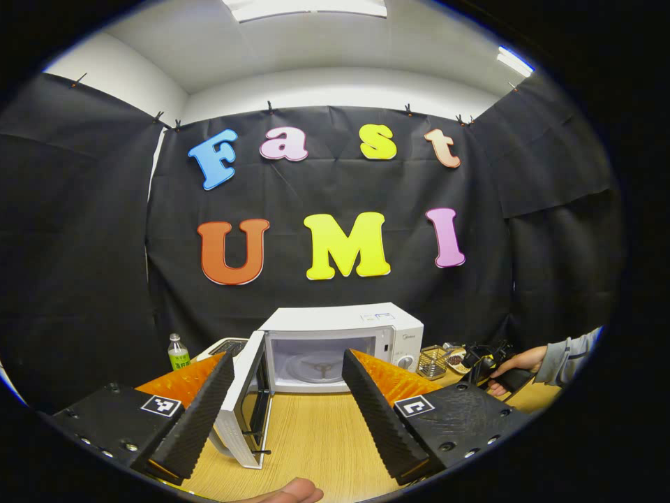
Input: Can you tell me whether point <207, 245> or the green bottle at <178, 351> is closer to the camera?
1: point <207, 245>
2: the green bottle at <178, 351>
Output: 2
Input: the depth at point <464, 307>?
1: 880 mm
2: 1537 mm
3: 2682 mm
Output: 1
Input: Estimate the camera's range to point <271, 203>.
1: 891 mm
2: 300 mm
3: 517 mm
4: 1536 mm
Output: 1
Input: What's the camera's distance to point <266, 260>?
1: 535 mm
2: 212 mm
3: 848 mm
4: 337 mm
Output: 3
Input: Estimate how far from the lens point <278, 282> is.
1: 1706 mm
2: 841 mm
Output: 2
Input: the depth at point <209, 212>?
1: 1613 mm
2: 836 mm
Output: 2
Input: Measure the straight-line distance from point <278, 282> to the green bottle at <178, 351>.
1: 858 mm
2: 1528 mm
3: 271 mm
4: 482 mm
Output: 4
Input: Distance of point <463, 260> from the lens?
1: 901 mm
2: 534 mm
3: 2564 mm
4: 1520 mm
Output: 1
